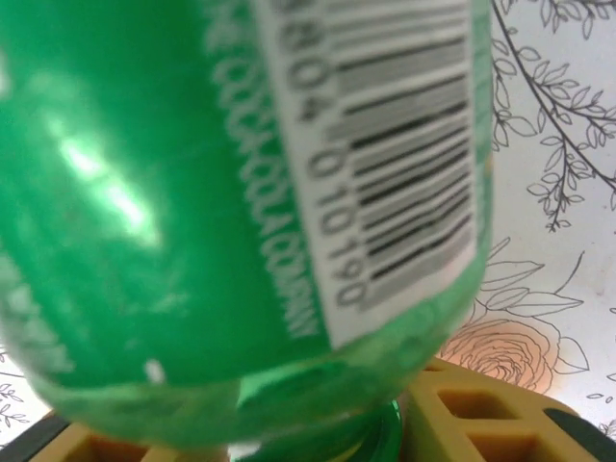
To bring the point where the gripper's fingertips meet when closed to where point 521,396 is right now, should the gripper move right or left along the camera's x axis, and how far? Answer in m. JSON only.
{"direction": "right", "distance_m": 0.038}

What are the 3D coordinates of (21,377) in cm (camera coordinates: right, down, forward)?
(-8.1, 4.2, 10.6)

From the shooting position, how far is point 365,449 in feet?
0.209

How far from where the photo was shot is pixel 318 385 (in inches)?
2.02

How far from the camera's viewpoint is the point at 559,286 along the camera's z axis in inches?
3.79

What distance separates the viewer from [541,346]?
0.104m

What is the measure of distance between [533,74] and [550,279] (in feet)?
0.166

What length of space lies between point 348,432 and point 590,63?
8.3cm

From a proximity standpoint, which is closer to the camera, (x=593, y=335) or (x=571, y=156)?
(x=571, y=156)

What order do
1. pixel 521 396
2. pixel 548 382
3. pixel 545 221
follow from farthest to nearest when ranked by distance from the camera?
pixel 548 382
pixel 545 221
pixel 521 396

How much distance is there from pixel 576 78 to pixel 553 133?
0.011 m

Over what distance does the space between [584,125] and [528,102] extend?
1.4 centimetres

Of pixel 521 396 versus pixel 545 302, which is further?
pixel 545 302

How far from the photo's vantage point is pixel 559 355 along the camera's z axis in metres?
0.106

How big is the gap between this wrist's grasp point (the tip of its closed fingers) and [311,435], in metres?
0.037

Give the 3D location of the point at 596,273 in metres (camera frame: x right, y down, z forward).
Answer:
(0.073, 0.011, 0.095)

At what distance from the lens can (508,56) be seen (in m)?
0.074

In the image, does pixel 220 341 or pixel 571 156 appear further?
pixel 571 156

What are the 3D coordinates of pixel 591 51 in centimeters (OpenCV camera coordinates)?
(5.5, -3.5, 7.4)

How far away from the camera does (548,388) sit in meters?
0.111

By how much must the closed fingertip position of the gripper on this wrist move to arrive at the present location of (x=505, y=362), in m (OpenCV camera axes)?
(0.055, 0.003, 0.013)

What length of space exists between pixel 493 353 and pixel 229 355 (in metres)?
0.088

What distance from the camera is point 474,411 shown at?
0.238 feet

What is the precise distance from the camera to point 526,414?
0.203 feet

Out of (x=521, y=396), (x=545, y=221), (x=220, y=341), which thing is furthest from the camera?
(x=545, y=221)
